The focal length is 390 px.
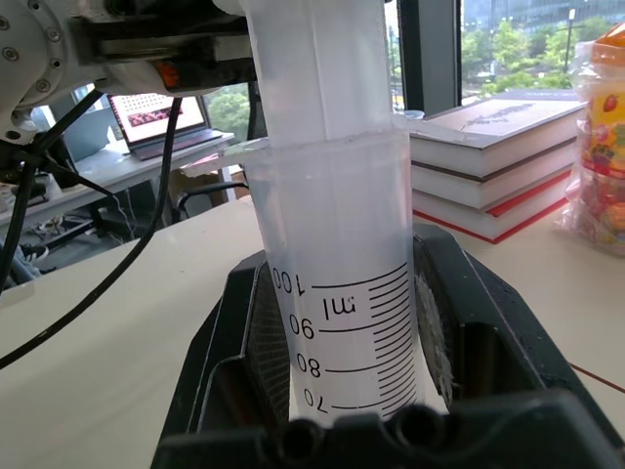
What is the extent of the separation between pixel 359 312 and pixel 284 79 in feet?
0.153

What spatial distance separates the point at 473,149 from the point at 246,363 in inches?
15.64

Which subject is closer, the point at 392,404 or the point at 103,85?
the point at 392,404

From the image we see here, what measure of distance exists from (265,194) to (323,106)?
20 mm

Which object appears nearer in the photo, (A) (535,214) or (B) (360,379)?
(B) (360,379)

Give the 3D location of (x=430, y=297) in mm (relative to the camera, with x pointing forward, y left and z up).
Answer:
(74, -24, -12)

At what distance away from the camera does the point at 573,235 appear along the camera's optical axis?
405 millimetres

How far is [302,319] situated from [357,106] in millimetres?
43

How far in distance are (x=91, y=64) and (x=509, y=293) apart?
21.2cm

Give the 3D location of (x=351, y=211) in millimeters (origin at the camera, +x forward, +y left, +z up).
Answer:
(72, -8, 4)

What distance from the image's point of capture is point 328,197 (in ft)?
0.233

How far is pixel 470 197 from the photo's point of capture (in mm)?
420

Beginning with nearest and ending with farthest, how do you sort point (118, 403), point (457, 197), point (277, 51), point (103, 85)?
point (277, 51), point (103, 85), point (118, 403), point (457, 197)

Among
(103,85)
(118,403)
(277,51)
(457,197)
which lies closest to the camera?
(277,51)

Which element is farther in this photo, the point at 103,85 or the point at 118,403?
the point at 118,403

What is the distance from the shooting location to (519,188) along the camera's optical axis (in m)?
0.437

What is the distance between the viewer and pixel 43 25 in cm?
17.1

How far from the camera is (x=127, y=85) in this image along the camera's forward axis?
20.5 cm

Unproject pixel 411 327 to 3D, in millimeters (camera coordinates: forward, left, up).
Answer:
(85, -23, -20)

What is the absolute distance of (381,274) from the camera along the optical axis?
0.075 metres

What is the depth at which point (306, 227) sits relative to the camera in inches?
2.89

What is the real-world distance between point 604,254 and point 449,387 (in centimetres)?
41.4

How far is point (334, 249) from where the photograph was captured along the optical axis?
73 millimetres
